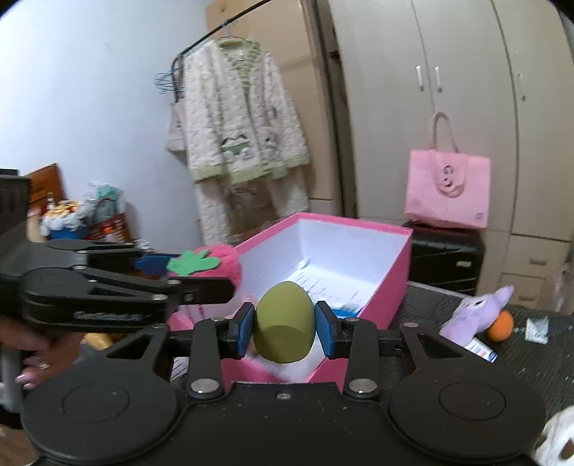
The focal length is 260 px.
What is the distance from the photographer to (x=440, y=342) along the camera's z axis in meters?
0.07

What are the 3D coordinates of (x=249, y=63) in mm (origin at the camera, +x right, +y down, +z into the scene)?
(-145, -805, 952)

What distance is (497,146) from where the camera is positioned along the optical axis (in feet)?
2.30

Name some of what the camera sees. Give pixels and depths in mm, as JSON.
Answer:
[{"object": "green egg", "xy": [284, 323], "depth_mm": 126}]

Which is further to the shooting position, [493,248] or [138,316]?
[493,248]

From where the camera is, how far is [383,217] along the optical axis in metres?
1.10

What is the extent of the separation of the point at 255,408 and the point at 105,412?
0.110 ft

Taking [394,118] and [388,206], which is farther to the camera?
[388,206]

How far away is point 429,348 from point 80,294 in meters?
0.15

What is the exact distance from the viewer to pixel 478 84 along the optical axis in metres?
0.64

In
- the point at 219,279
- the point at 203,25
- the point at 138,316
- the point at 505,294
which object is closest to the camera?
the point at 138,316

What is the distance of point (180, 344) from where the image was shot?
8.5cm

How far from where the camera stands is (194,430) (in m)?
0.04

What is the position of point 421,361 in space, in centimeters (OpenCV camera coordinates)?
(3.8, 3.1, 6.1)

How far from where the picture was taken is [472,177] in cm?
73.5

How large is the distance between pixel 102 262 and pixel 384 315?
297mm

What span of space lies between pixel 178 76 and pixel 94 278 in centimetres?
158.0

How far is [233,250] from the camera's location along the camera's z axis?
0.681 ft
